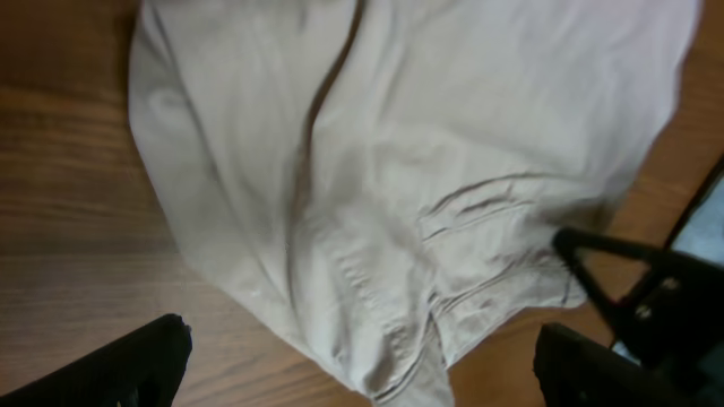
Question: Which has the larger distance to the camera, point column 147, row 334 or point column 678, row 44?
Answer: point column 678, row 44

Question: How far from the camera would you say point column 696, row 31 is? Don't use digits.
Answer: thirty-one centimetres

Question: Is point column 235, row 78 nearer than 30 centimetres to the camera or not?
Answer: yes

